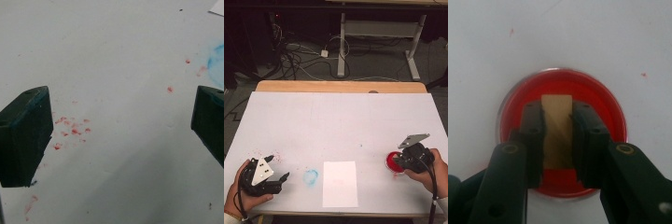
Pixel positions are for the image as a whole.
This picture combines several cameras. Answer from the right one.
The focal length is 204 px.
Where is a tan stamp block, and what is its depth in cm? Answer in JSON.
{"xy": [556, 127], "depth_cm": 9.5}
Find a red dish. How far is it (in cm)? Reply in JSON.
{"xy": [607, 106], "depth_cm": 12.6}
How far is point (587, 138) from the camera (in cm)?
7.5
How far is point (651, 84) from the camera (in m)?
0.149
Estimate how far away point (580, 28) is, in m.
0.151
